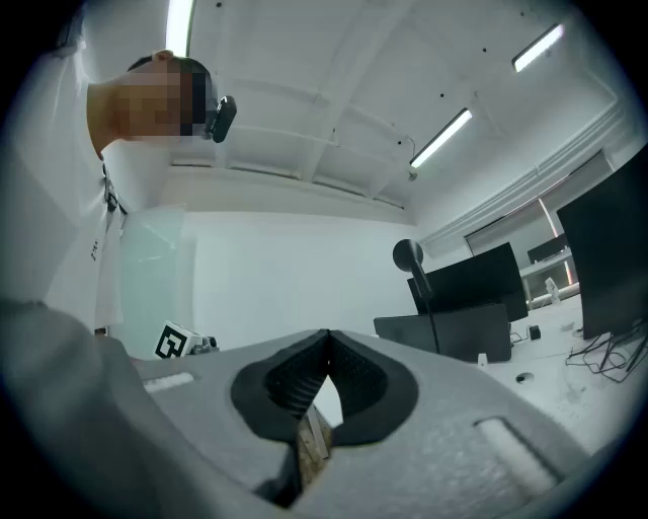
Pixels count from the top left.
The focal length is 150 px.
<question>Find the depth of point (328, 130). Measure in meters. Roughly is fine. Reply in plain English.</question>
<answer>Approximately 1.8m.</answer>
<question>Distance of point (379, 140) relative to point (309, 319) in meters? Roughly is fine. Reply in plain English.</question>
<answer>Roughly 3.0m in a straight line.</answer>
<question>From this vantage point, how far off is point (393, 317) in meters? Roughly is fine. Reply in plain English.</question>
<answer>About 0.9m.</answer>
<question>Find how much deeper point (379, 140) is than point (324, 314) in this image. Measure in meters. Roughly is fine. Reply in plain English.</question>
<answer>I'd say 0.4m.</answer>
